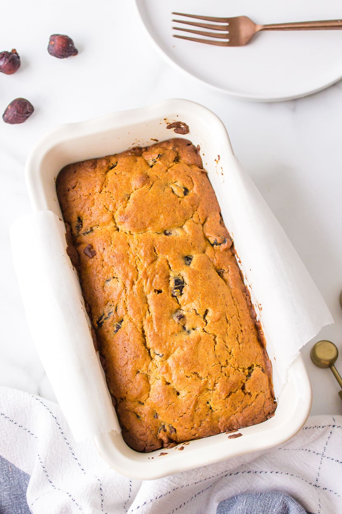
what depth is the baked loaf at
(Unit: meters) A rough figure will do. 0.44 meters
what depth is the white ceramic loaf pan at
(Unit: meters) A rough figure will do. 0.46 meters
what depth is the wrinkled dried fig located at (61, 46) at
(Unit: meters) A rough figure will do. 0.51 meters
what depth is the fork tine located at (203, 40) at
(Unit: meters) A rough figure will do. 0.51 meters
